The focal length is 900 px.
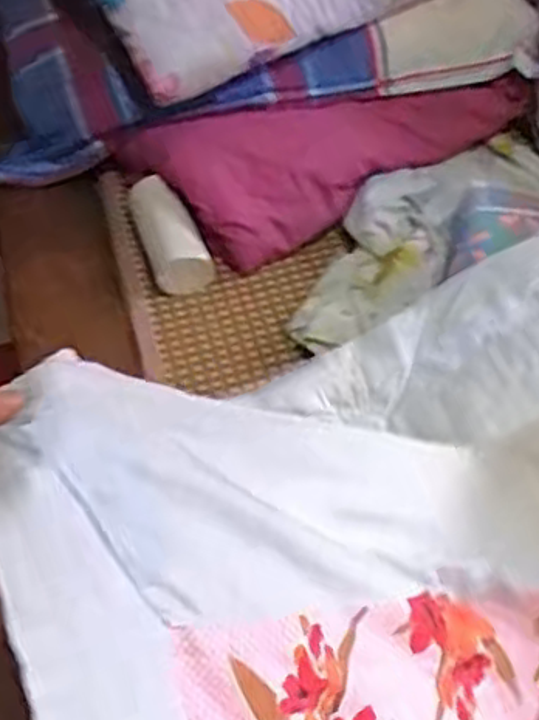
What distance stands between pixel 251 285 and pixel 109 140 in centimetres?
23.5

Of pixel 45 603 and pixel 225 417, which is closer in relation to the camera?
pixel 45 603

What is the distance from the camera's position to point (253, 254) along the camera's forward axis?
93.8cm

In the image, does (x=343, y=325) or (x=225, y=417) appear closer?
(x=225, y=417)

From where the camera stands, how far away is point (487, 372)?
0.753 m

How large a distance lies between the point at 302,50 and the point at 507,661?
2.143 feet

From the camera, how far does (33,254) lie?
0.967 meters

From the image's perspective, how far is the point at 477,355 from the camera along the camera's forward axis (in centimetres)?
75.7

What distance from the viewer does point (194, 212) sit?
3.046 feet

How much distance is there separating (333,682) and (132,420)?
0.187 metres

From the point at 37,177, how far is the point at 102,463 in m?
0.667

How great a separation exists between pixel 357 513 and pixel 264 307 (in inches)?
15.89

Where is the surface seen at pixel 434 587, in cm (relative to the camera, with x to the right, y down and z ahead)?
(11.2, 15.3, 60.4)

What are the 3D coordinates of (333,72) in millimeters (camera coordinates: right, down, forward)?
(72, -319, 985)

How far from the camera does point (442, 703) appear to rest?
0.559m

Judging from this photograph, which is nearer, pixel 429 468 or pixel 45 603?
pixel 45 603

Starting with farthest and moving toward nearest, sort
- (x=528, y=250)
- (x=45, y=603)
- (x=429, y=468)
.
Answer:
(x=528, y=250), (x=429, y=468), (x=45, y=603)

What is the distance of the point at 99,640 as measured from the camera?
1.292 ft

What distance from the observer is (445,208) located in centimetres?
92.5

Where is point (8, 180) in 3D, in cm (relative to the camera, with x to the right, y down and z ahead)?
(-28.1, -19.7, 100.5)

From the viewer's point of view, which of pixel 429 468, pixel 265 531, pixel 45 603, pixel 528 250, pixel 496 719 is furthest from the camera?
pixel 528 250

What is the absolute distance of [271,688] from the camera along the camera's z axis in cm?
46.8

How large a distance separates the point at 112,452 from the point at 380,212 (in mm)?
600
